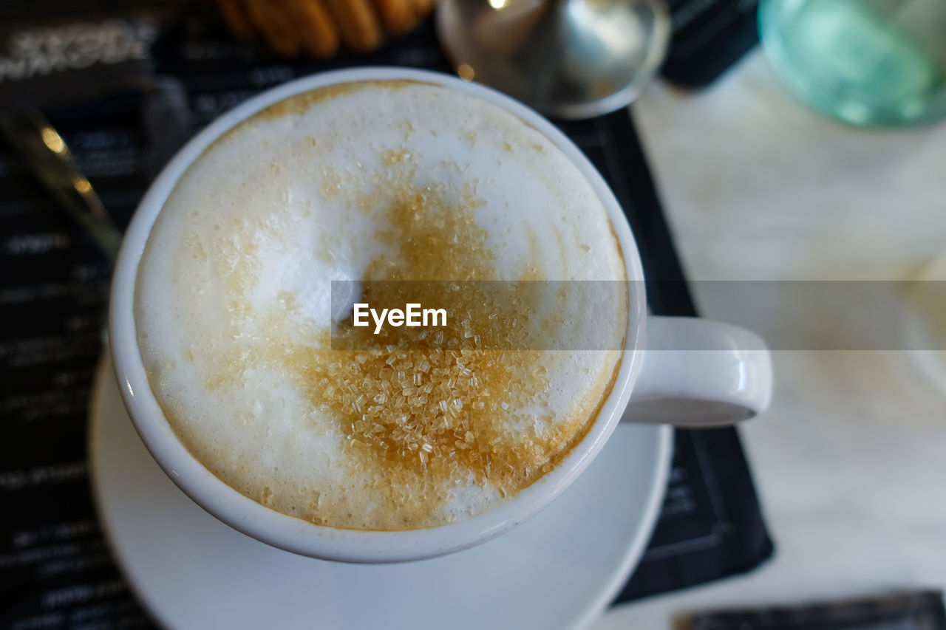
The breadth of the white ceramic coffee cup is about 8.5 centimeters.
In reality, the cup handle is 2.1 centimeters wide.
